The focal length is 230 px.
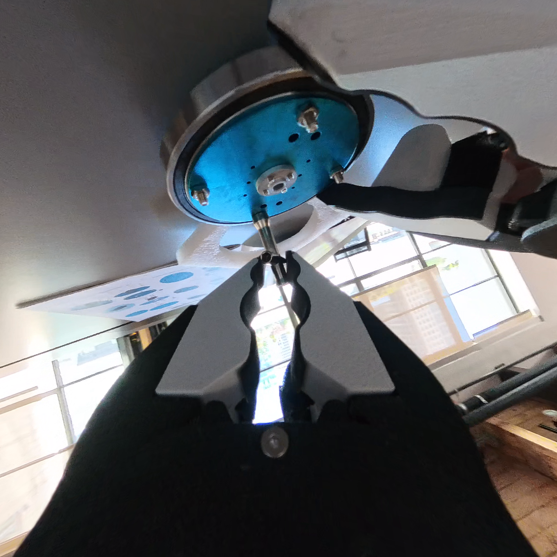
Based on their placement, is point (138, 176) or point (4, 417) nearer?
point (138, 176)

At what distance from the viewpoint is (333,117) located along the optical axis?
8.4cm

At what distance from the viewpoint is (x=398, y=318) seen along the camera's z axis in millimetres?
3715

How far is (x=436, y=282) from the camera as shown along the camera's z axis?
151.89 inches

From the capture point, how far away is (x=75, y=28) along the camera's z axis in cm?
6.0

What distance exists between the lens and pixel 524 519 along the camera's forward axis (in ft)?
6.269

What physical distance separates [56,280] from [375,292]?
13.144 feet

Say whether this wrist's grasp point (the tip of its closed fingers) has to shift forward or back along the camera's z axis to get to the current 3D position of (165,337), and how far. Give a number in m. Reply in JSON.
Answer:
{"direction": "back", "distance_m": 0.073}

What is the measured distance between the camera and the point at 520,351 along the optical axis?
345.6 centimetres

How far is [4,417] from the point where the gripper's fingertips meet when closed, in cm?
495.1

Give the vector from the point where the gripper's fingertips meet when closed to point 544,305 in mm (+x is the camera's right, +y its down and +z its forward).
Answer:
(4072, 424, 3421)

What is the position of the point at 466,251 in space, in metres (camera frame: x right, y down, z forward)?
(3.242, -0.462, 4.027)

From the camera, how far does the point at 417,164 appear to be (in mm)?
132

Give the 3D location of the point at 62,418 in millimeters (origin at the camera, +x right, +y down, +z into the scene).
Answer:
(-2878, 1872, 3118)

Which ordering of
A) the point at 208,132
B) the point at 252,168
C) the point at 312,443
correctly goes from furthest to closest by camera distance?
1. the point at 252,168
2. the point at 208,132
3. the point at 312,443

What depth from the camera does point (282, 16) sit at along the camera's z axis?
60mm

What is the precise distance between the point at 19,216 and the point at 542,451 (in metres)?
3.679

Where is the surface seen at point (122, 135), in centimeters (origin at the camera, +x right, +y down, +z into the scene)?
(-6.1, -5.6, 9.1)

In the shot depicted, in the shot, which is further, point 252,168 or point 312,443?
point 252,168

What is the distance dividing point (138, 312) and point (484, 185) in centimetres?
46.7

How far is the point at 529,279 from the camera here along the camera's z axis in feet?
11.887

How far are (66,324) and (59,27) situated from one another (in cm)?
37.6

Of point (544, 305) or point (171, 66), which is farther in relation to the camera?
point (544, 305)

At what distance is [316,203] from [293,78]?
4.35 inches

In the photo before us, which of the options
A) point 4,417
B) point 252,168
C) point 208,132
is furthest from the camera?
point 4,417

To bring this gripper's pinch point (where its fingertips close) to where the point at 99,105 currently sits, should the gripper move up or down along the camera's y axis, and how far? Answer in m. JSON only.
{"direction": "up", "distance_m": 0.045}

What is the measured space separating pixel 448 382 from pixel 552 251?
13.928 ft
